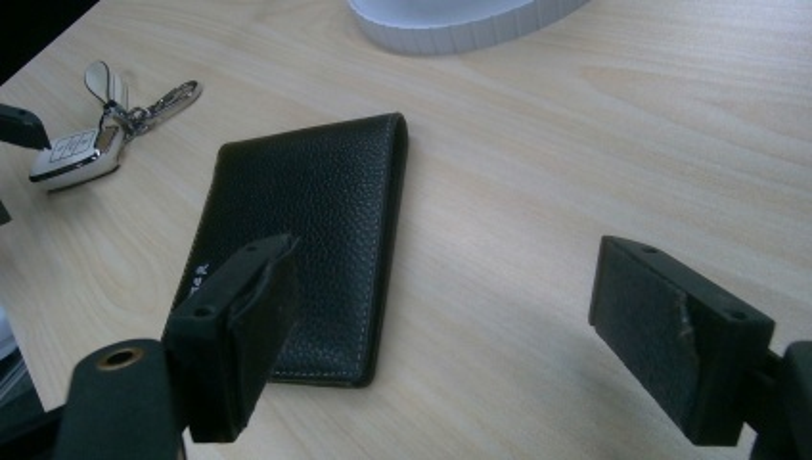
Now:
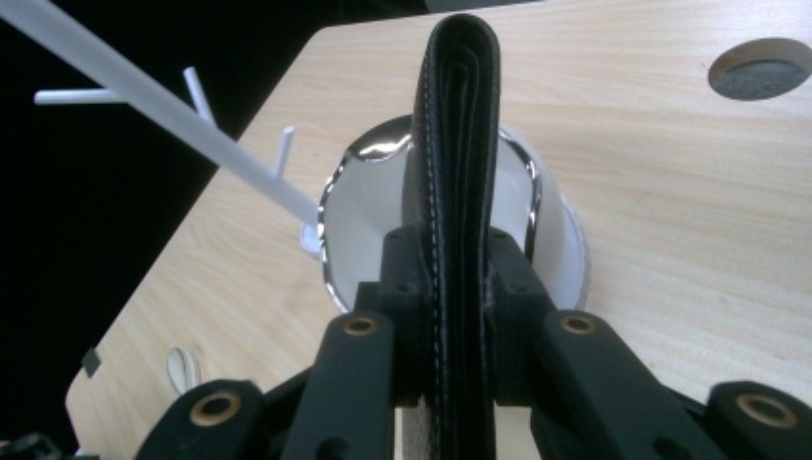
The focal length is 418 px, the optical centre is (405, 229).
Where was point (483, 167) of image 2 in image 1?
moved
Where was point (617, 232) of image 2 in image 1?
out of view
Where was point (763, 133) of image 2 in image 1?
out of view
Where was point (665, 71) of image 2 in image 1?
out of view
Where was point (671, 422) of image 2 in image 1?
on the gripper
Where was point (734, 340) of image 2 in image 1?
out of view
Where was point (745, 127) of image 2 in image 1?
out of view
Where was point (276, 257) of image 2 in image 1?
out of view
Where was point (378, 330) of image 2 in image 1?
on the gripper
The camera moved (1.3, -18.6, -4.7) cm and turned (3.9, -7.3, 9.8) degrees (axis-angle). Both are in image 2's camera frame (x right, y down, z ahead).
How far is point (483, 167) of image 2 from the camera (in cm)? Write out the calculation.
In image 1: it moved, so can't triangulate
Depth by eye ≈ 9.2 cm
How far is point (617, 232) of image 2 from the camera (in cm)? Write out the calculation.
In image 1: out of view, so can't triangulate
Depth by eye ≈ 25.6 cm
